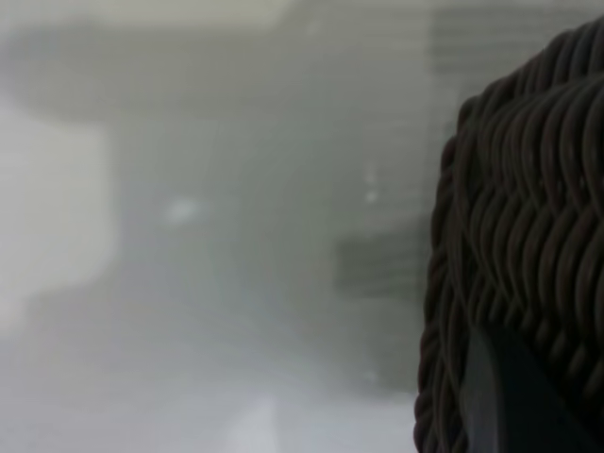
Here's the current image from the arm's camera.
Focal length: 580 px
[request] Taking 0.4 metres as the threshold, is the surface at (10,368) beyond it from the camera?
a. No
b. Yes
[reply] a
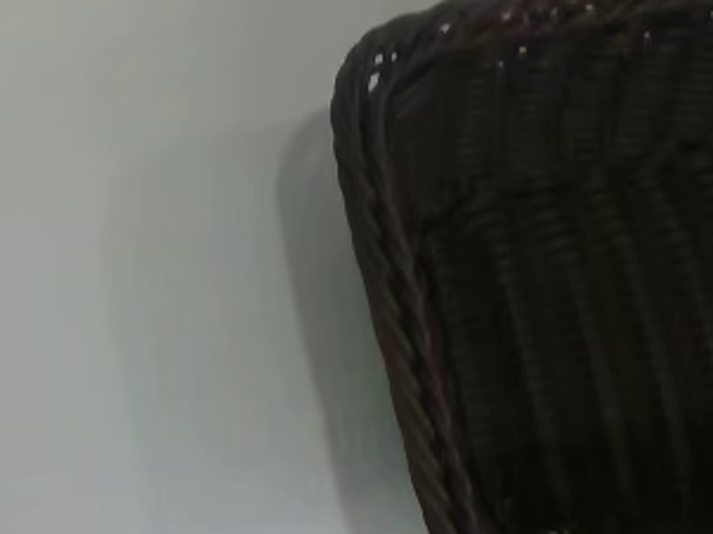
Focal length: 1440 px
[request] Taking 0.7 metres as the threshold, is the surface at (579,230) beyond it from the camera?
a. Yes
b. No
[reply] b
